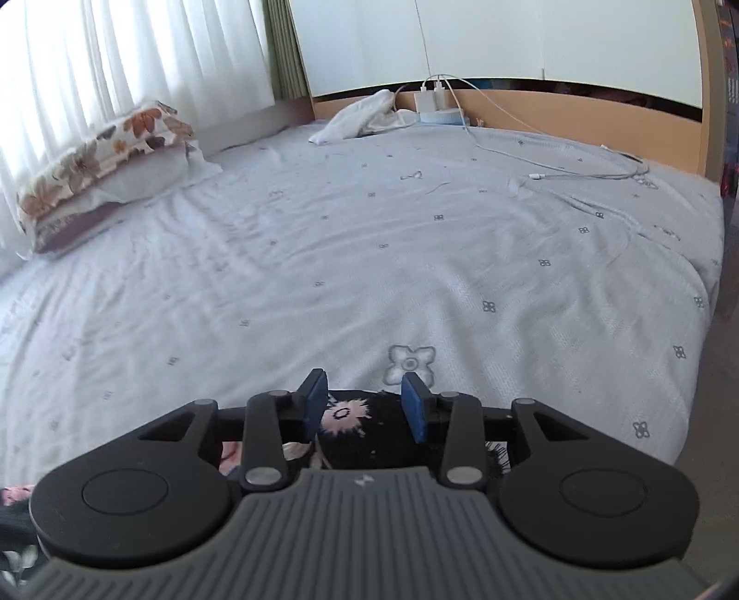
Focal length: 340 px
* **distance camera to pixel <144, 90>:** 43.5 in
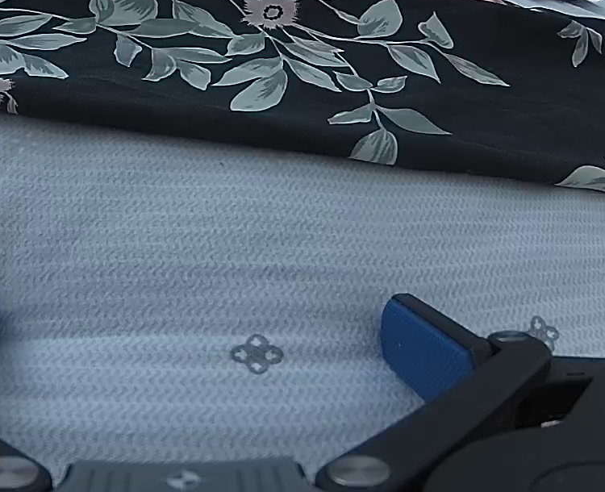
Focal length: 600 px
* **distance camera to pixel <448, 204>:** 8.3 in
